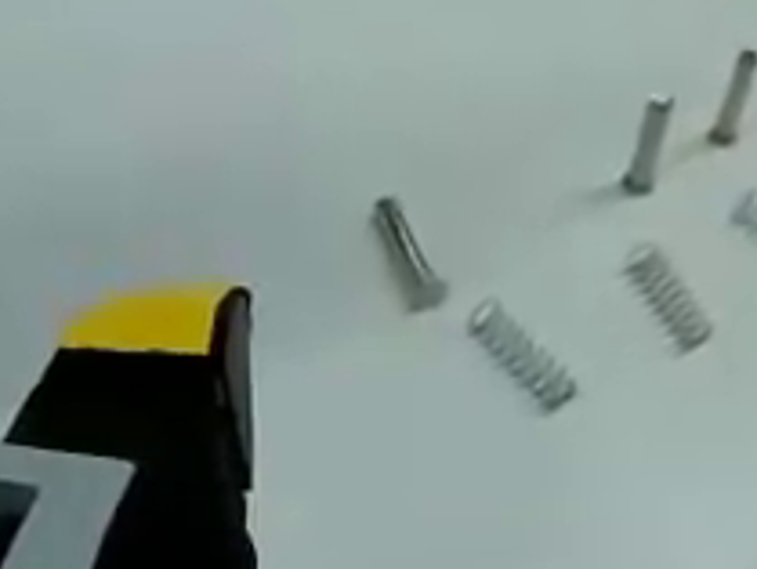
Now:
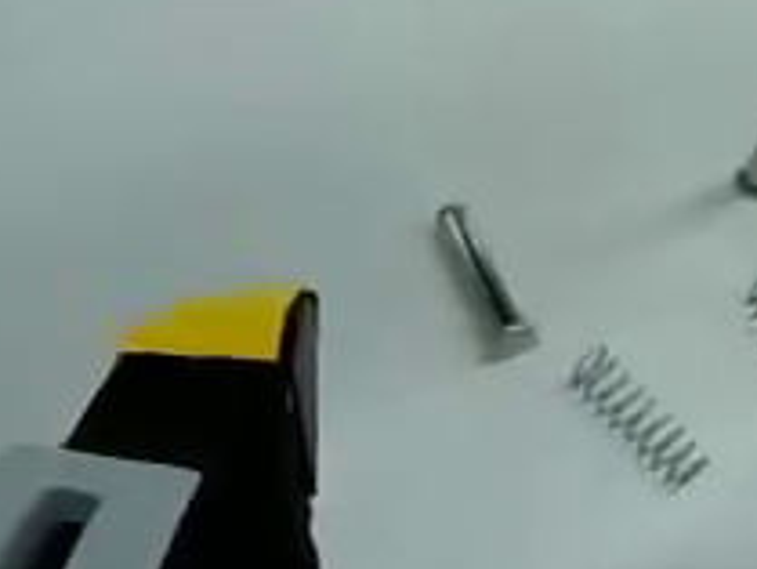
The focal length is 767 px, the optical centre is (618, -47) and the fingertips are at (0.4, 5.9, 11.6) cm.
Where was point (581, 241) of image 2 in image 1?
[491, 222]
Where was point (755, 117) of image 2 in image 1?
[646, 133]
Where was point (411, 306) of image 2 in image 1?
[347, 280]
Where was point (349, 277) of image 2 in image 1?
[300, 256]
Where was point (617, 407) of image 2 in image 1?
[503, 348]
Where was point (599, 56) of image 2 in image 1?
[516, 87]
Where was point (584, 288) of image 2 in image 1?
[491, 259]
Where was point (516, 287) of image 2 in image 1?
[433, 259]
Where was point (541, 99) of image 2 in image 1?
[464, 121]
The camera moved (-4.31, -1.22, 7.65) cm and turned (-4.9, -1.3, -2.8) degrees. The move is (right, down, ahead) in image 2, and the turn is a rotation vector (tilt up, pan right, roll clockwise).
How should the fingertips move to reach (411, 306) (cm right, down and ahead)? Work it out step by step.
Match in image 1: (347, 280)
Lens distortion: significant, but it mostly cancels in the depth
Without the rotation = (347, 280) rotated by (4.9, 1.3, 2.8) degrees = (361, 190)
Parallax in y = 190 - 306 = -116 px
Pixels from centre = 190 - (-47) = 237 px
Depth = (focal length * move down - pixels from centre * move ahead) / parallax = (767 * (-1.22) - 237 * 7.65) / (-116) = (-935.74 - 1813.05) / (-116) = -2748.79 / (-116) = 23.7 cm
Right of the camera ≈ -7.1 cm
Down from the camera ≈ 12.1 cm
Offset = (right, down, depth) - fingertips = (-7.1, 12.1, 23.7) - (0.4, 5.9, 11.6) = (-7.5, 6.2, 12.1) cm
Would closing now pinch that exact spot? no
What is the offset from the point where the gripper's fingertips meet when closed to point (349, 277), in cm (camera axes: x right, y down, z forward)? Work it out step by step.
Match in image 1: (300, 256)
Lens distortion: significant, but it mostly cancels in the depth
Without the rotation = (300, 256) rotated by (4.9, 1.3, 2.8) degrees = (317, 165)
Parallax in y = 165 - 277 = -112 px
Pixels from centre = 165 - (-47) = 212 px
Depth = (focal length * move down - pixels from centre * move ahead) / parallax = (767 * (-1.22) - 212 * 7.65) / (-112) = (-935.74 - 1621.8) / (-112) = -2557.54 / (-112) = 22.8 cm
Right of the camera ≈ -9.0 cm
Down from the camera ≈ 10.8 cm
Offset = (right, down, depth) - fingertips = (-9.0, 10.8, 22.8) - (0.4, 5.9, 11.6) = (-9.4, 4.9, 11.2) cm
Would closing now pinch that exact spot? no
